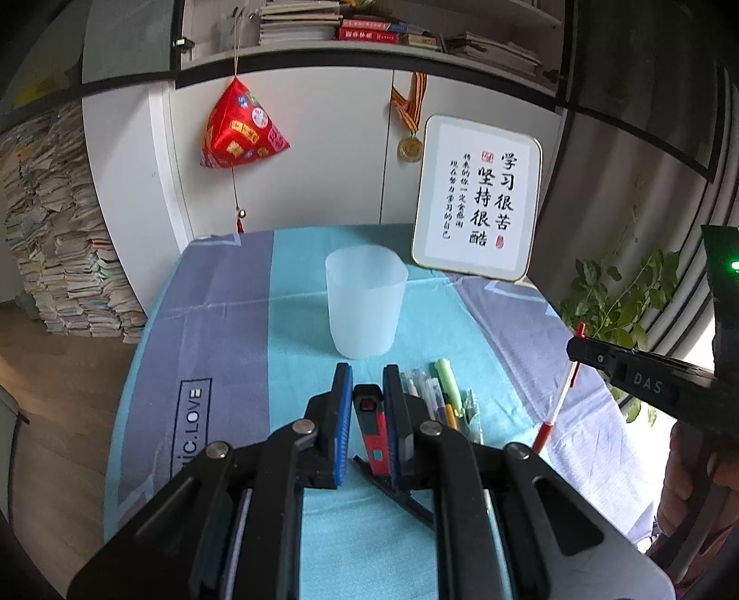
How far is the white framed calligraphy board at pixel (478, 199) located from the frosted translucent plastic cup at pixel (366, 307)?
0.265 meters.
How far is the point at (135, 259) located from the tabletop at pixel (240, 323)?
0.587 meters.
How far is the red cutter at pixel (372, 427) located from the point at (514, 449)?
0.077 meters.
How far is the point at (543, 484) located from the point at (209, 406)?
0.272 meters.
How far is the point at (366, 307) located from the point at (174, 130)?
0.639 meters.
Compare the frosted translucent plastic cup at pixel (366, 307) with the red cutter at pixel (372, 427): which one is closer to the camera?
The red cutter.
